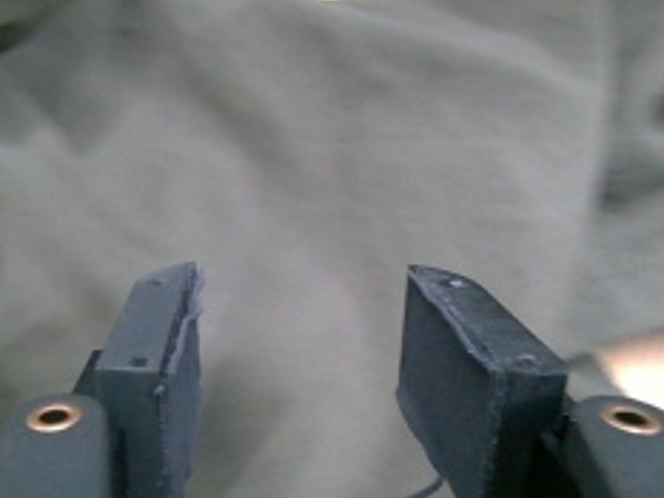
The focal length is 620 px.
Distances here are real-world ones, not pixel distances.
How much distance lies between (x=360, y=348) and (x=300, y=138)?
84 mm

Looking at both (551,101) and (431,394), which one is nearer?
(431,394)

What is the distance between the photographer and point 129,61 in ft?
0.770

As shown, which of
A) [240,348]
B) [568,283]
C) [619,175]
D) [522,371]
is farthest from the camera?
[619,175]

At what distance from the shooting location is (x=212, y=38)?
240 millimetres

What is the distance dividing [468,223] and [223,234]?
0.280 feet

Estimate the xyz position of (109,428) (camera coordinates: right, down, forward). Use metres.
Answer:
(-0.026, 0.021, 0.069)

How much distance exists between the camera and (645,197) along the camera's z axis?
0.257 metres

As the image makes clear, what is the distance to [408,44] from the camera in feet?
0.860

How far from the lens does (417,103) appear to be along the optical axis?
0.251 m

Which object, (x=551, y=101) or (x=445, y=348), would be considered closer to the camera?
(x=445, y=348)

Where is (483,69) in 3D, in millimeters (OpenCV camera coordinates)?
(61, -73, 269)

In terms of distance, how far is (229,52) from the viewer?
0.239 metres

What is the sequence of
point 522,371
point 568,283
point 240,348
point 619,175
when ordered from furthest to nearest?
point 619,175, point 568,283, point 240,348, point 522,371

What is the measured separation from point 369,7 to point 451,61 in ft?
0.148

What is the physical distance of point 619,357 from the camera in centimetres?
20.5

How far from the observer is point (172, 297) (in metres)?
0.090

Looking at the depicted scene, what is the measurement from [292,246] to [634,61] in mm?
197

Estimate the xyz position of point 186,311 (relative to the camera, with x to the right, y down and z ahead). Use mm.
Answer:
(-22, 9, 90)

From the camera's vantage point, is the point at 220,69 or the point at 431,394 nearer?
the point at 431,394

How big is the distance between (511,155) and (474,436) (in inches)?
7.21

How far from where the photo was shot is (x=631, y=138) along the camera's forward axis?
275 millimetres
